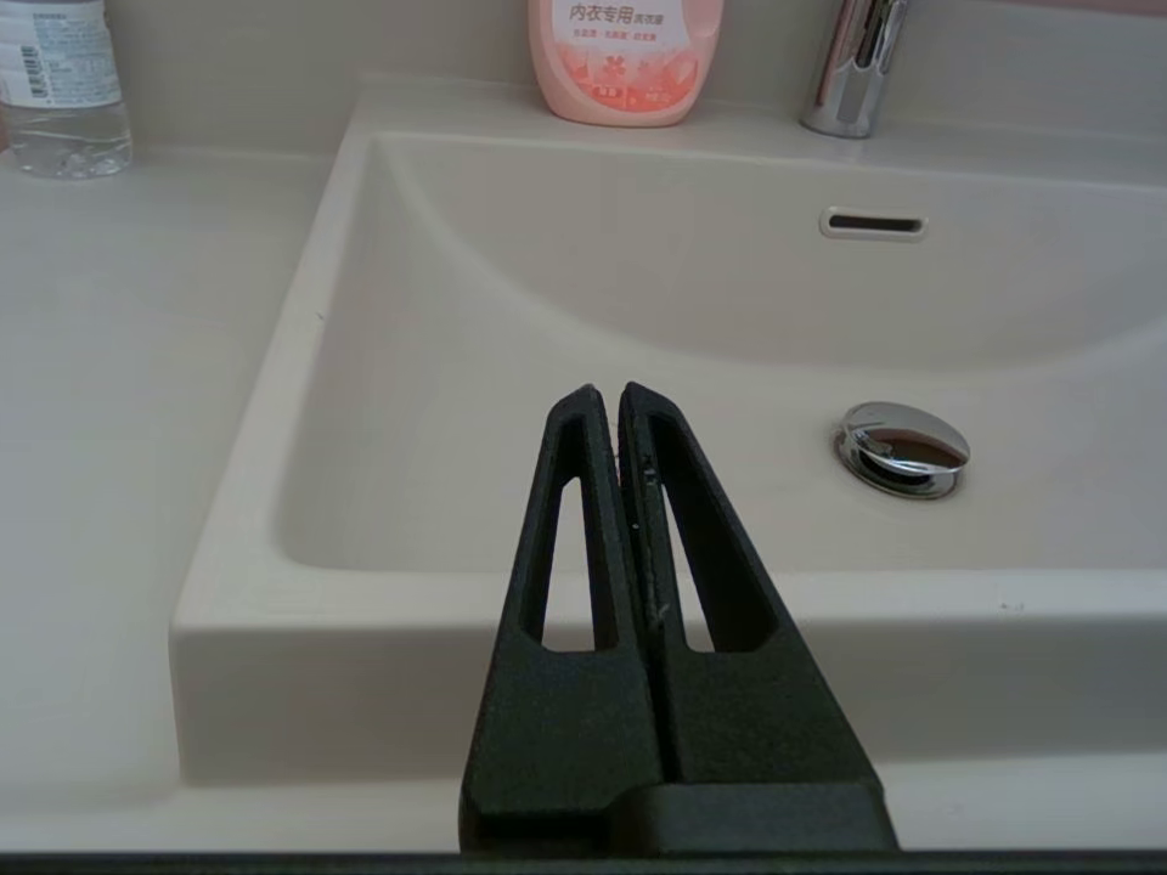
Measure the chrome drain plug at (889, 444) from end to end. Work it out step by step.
Real size ≈ 6.5 cm
Opposite edges: (841, 423), (960, 477)
Size in pixels = √((960 − 841)² + (477 − 423)²) = 131 px
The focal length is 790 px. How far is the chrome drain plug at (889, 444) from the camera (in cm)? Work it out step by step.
Distance from the camera = focal length × real size ÷ size in pixels = 790 × 6.5 ÷ 131 = 39.2 cm
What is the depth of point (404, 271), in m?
0.384
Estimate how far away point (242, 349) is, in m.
0.335
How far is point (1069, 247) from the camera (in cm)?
47.2
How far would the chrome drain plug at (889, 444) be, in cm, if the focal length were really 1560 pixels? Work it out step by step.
Distance from the camera = focal length × real size ÷ size in pixels = 1560 × 6.5 ÷ 131 = 77.4 cm
